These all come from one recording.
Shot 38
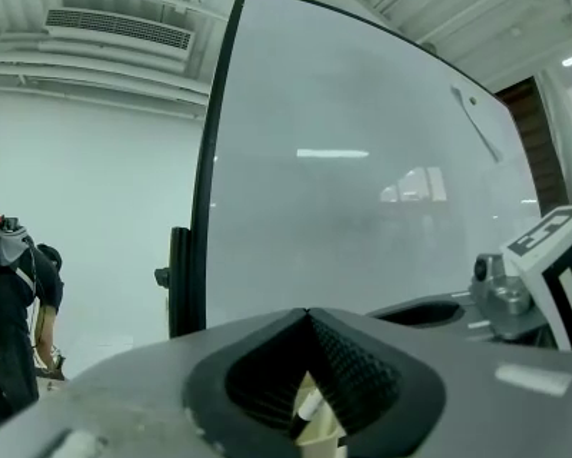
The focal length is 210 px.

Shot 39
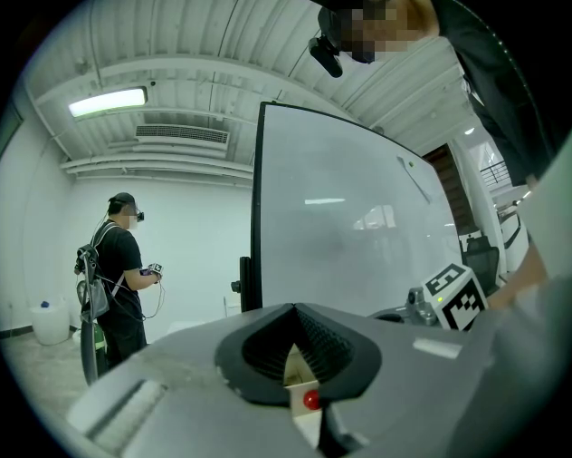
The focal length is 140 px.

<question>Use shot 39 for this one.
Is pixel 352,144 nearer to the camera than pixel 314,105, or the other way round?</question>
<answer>pixel 352,144</answer>
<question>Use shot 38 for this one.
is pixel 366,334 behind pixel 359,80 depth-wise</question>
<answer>No</answer>
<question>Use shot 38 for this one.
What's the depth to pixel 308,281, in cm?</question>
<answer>27.9</answer>
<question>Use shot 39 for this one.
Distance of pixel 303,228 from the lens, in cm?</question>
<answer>29.9</answer>
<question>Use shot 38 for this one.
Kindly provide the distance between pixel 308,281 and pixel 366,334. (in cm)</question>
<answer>20.3</answer>
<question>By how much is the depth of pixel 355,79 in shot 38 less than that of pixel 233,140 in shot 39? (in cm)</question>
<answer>130.3</answer>
